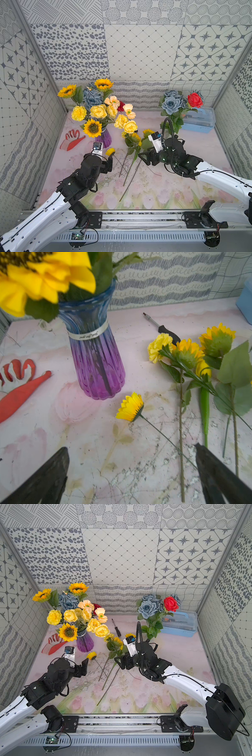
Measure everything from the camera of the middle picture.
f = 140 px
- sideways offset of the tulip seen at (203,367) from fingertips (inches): right by 7
